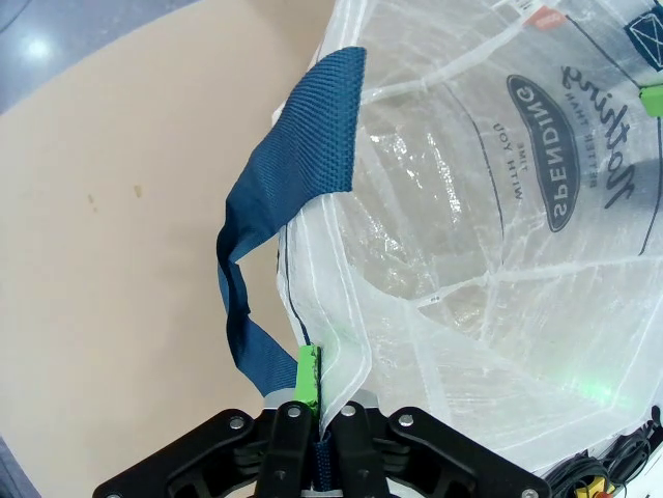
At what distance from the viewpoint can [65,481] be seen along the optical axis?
349 millimetres

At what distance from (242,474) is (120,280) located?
13.01 inches

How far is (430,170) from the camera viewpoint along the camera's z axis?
1.266 ft

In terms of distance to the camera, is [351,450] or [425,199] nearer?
[351,450]

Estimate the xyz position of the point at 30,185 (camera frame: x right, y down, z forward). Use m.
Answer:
(-0.337, -0.083, 0.335)

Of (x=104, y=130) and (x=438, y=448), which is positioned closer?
(x=438, y=448)

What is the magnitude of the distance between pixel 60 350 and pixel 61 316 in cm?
4.0

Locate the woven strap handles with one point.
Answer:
(295, 188)

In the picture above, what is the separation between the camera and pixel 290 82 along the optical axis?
14.78 inches

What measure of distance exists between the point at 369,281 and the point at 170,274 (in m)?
0.206

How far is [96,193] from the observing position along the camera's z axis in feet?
1.152

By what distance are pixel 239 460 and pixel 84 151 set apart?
0.392 m

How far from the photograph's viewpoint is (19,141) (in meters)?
0.328

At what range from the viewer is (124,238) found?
35.8cm

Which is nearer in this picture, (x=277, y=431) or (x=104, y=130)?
(x=277, y=431)

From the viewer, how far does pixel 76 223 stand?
1.142 ft

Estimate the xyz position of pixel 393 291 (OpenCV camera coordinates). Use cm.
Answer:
(7.3, 3.6, 38.9)

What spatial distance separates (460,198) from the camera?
388 mm
